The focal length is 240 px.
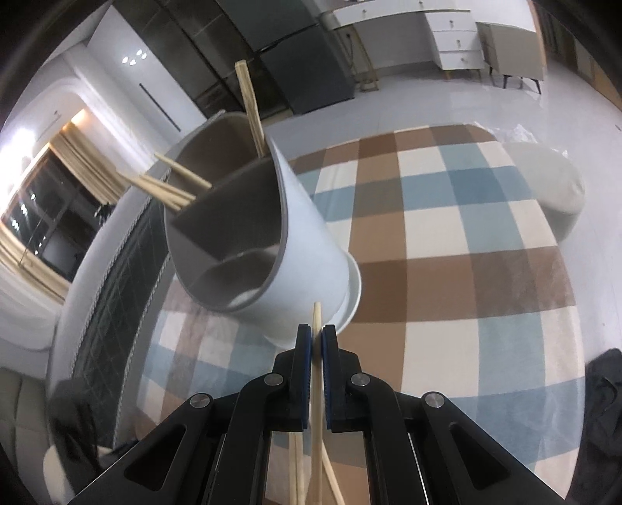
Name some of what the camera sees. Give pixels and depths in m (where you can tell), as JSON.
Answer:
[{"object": "white utensil holder", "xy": [311, 241], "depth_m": 0.147}, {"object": "single chopstick", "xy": [317, 313], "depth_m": 0.132}, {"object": "white pouf", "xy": [552, 183]}, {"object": "checked tablecloth", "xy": [447, 233], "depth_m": 0.213}]

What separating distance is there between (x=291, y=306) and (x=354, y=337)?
8.0cm

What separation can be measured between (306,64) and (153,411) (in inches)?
74.40

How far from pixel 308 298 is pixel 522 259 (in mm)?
199

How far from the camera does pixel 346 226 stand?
0.277 m

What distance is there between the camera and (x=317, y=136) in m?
1.254

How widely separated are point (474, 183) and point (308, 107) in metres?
1.739

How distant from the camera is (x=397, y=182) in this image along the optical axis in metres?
0.279

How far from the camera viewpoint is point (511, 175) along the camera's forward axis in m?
0.205

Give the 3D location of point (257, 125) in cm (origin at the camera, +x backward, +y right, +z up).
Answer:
(-11.8, -3.5, 8.4)

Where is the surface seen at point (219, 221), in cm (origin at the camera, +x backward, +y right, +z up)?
(-16.5, -7.2, 3.6)

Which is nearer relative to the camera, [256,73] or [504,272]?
[504,272]

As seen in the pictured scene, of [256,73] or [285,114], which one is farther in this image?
[285,114]

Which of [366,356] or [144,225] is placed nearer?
[366,356]

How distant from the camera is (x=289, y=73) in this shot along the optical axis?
126.7 centimetres

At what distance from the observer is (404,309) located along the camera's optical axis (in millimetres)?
198

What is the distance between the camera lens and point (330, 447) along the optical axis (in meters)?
0.159

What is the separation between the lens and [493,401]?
4.83 inches
